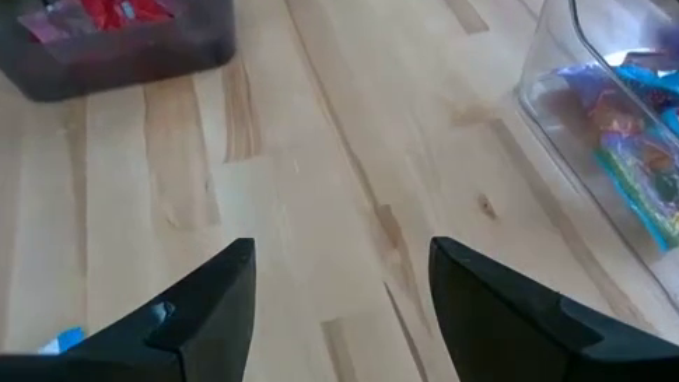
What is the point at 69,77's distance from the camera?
13.33 inches

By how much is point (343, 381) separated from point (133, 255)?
0.150m

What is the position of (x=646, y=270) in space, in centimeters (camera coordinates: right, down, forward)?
(18.7, 4.9, 28.8)

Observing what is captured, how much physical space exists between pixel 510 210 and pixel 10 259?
0.325 m

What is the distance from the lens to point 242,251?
0.094m

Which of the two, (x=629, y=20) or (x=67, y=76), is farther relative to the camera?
(x=629, y=20)

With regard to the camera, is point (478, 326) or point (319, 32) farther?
point (319, 32)

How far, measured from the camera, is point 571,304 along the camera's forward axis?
7.5 centimetres

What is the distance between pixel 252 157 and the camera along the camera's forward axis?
32.6 cm

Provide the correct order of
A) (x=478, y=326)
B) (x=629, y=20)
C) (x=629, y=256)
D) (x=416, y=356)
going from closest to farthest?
(x=478, y=326), (x=416, y=356), (x=629, y=256), (x=629, y=20)

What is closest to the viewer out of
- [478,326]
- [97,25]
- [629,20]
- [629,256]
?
[478,326]

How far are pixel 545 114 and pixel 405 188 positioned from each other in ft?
0.431

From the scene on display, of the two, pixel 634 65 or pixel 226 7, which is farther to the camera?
pixel 634 65

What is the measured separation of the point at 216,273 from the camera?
81 mm

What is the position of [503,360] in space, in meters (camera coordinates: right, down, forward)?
(0.027, 0.028, 0.078)

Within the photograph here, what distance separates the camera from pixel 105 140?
1.082ft

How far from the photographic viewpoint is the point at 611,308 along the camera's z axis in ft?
0.897

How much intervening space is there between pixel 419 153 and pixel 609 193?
129 millimetres

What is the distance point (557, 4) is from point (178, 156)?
0.275 metres

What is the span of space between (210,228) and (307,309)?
0.083m

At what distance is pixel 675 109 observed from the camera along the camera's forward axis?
33.2cm

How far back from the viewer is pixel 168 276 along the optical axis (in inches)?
10.77

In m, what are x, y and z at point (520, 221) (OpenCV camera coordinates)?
(0.117, 0.020, 0.304)
